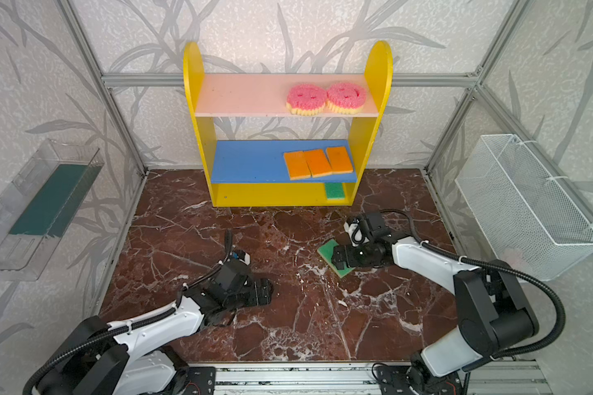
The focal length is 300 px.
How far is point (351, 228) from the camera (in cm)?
88.0
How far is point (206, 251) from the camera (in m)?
0.998
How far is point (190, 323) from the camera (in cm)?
57.7
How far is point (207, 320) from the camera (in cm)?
61.5
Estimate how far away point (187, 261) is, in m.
0.973
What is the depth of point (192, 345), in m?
0.815
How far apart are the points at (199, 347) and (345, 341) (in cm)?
39.5
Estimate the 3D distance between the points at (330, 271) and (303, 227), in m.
0.183
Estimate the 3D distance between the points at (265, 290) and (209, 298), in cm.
17.6
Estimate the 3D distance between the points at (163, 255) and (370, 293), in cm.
66.4
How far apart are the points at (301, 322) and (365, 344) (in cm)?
18.0
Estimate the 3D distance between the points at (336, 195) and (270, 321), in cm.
50.1
